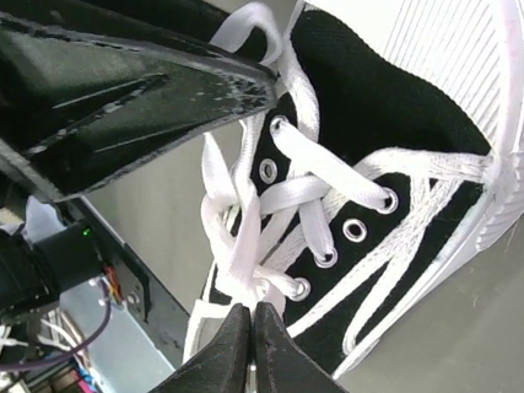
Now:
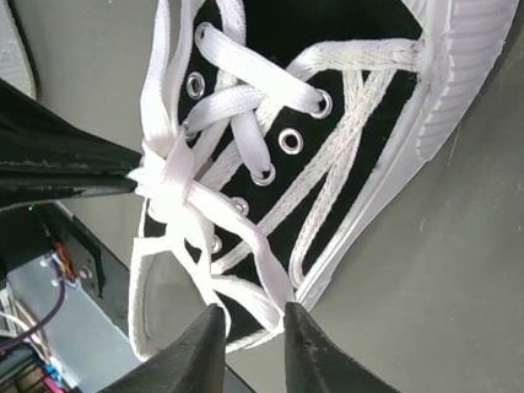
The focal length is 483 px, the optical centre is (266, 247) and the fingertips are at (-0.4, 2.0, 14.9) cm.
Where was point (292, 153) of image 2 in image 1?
[355, 241]
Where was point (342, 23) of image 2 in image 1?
[413, 133]
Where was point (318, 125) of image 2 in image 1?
[383, 219]
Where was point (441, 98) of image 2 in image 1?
[504, 204]
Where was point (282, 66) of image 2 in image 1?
[352, 164]
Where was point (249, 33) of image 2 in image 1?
[322, 131]
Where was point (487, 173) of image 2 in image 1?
out of view
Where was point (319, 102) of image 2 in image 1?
[385, 199]
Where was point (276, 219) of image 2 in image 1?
[335, 298]
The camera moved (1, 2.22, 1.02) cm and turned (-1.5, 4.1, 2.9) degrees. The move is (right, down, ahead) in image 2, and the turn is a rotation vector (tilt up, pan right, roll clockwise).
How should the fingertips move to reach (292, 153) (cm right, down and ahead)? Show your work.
Match in image 1: (355, 241)
Lens distortion: small
With the camera's turn undone = (355, 241) rotated by (1.5, -4.1, -2.9) degrees = (319, 225)
Disparity in y = 225 − 153 = 72 px
Pixels from centre = 225 − 247 = -22 px
Depth = (focal length × move down − pixels from centre × move ahead) ÷ disparity = (483 × 2.22 − (-22) × 1.02) ÷ 72 = (1072.26 − (-22.44)) ÷ 72 = 1094.7 ÷ 72 = 15.2 cm
Right of the camera = (x − centre x) × depth ÷ focal length = (292 − 266) × 15.2 ÷ 483 = 0.8 cm
Down from the camera = (y − centre y) × depth ÷ focal length = (153 − 247) × 15.2 ÷ 483 = -3.0 cm
Offset = (right, down, depth) − fingertips = (0.8, -3.0, 15.2) − (-0.4, 2.0, 14.9) = (1.2, -5.0, 0.3) cm
Between the fingers? no
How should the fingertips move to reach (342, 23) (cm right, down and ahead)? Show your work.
Match in image 1: (413, 133)
Lens distortion: small
With the camera's turn undone = (413, 133) rotated by (1.5, -4.1, -2.9) degrees = (371, 115)
Disparity in y = 115 − 23 = 92 px
Pixels from centre = 115 − 247 = -132 px
Depth = (focal length × move down − pixels from centre × move ahead) ÷ disparity = (483 × 2.22 − (-132) × 1.02) ÷ 92 = (1072.26 − (-134.64)) ÷ 92 = 1206.9 ÷ 92 = 13.1 cm
Right of the camera = (x − centre x) × depth ÷ focal length = (342 − 266) × 13.1 ÷ 483 = 2.1 cm
Down from the camera = (y − centre y) × depth ÷ focal length = (23 − 247) × 13.1 ÷ 483 = -6.1 cm
Offset = (right, down, depth) − fingertips = (2.1, -6.1, 13.1) − (-0.4, 2.0, 14.9) = (2.5, -8.1, -1.8) cm
Between the fingers? no
